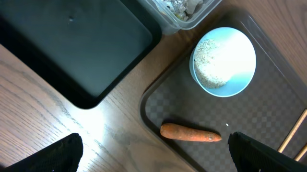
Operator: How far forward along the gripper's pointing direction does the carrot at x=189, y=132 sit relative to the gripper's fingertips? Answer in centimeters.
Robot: 15.1
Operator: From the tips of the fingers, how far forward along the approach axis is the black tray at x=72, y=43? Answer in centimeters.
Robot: 20.1
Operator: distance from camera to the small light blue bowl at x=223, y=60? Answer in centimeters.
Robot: 30.3
